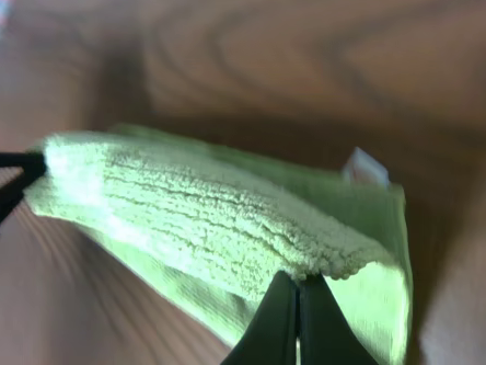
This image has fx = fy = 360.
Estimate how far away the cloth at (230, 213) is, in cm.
22.8
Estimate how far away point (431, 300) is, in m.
0.156
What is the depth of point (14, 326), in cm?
40.1
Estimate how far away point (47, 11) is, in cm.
49.8
